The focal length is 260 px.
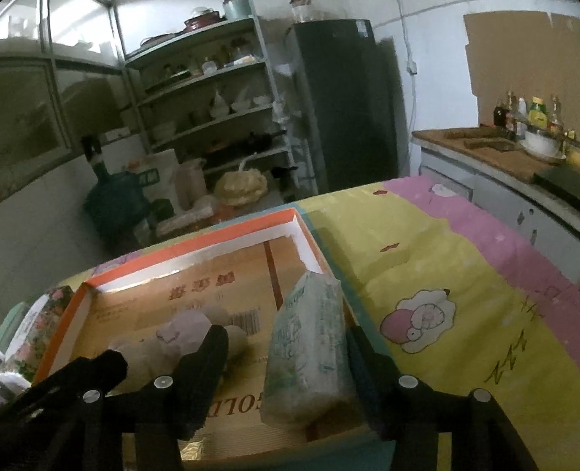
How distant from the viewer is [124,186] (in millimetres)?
848

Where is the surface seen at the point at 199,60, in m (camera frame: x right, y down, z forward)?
(-0.719, -1.448, 1.684)

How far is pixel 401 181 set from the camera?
0.38m

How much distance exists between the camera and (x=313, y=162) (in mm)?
2095

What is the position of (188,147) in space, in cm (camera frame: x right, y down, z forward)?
(-80.0, -72.1, 189.4)

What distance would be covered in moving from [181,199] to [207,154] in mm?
624

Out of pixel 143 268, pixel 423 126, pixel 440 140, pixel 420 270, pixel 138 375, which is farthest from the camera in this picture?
pixel 423 126

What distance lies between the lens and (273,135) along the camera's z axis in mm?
1898

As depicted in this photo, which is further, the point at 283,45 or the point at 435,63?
the point at 283,45

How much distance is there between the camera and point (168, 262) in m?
0.28

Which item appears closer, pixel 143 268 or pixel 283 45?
pixel 143 268

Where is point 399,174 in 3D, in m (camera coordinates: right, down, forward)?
(0.898, -0.522, 1.987)

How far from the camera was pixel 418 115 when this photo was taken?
1.58m

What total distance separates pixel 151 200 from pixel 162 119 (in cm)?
101.4

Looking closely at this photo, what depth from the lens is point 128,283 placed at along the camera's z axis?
280mm

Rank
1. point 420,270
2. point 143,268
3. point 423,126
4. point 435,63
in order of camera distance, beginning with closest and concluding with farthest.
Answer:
1. point 420,270
2. point 143,268
3. point 435,63
4. point 423,126

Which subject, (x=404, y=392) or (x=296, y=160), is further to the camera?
(x=296, y=160)

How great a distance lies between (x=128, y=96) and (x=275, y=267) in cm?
219.3

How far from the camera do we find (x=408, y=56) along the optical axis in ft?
4.45

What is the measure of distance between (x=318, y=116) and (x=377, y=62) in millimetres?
629

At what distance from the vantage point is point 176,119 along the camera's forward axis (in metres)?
1.80

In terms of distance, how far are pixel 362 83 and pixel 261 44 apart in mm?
742

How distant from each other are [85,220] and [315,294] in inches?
43.40
